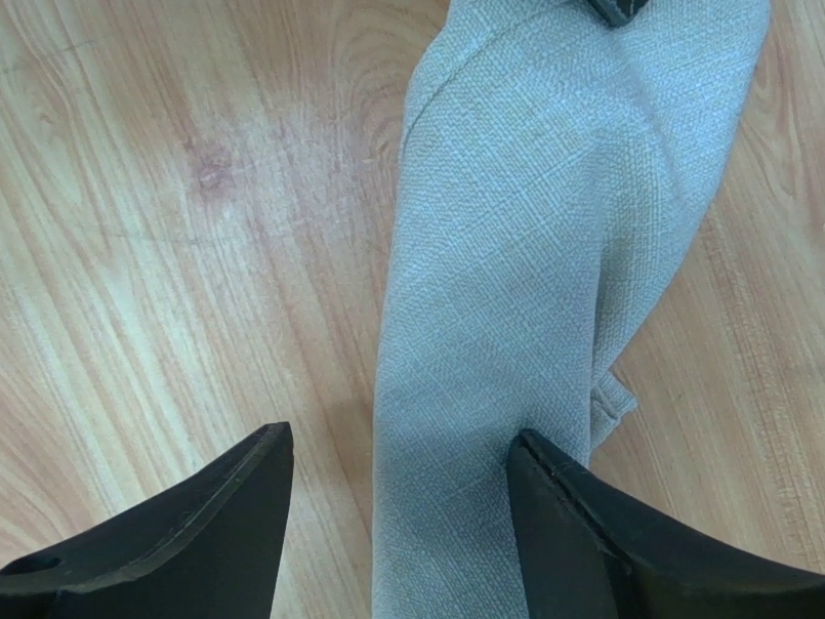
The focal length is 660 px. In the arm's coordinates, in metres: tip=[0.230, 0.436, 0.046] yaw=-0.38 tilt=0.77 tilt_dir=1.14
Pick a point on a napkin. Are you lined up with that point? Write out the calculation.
Napkin: pixel (525, 278)
Where the gripper would land if it went straight down: (399, 442)
Gap right in the picture ~ 0.026 m
Gap up in the picture ~ 0.036 m
Picture right, in the arm's axes = (cos(yaw), sin(yaw)) = (cos(-0.38), sin(-0.38)) = (0.929, -0.371)
Picture up, in the arm's axes = (-sin(yaw), cos(yaw)) = (0.371, 0.929)
Move = gap right * picture right + gap up * picture up = 0.026 * (0.929, -0.371) + 0.036 * (0.371, 0.929) = (0.038, 0.024) m
Goal = tip + move = (0.230, 0.436) + (0.038, 0.024) = (0.268, 0.460) m
Length of the move = sqrt(0.038**2 + 0.024**2) = 0.045 m
Lined up (within 0.02 m)? 0.045 >= 0.02, so no
